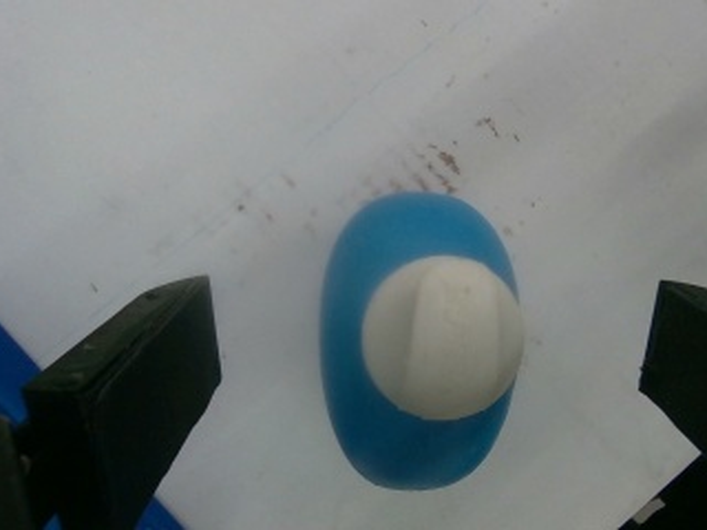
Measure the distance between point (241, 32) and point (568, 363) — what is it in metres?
0.274

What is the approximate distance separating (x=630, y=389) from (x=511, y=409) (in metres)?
0.075

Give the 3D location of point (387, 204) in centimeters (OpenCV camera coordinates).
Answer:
(0.9, -1.6, 12.4)

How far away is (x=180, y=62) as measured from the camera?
0.278 m

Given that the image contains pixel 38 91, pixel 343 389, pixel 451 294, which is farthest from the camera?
pixel 38 91

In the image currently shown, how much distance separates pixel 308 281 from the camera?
0.909ft

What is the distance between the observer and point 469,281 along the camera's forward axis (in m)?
0.084

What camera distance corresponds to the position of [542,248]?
280 millimetres

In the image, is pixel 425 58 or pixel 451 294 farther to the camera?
pixel 425 58

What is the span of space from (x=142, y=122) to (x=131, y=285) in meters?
0.093

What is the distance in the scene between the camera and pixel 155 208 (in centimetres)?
27.6

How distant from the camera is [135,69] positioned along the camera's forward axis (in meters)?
0.278

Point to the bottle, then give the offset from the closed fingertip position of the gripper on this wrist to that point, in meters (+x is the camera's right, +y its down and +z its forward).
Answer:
(398, 440), offset (-0.006, 0.034, -0.002)

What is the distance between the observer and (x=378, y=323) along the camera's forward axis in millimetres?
90

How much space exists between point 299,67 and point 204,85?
0.182 ft

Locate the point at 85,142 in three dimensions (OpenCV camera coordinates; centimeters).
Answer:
(-15.1, -6.9, 27.7)

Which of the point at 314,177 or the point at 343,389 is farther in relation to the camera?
the point at 314,177

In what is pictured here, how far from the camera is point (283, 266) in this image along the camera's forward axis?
0.277 metres
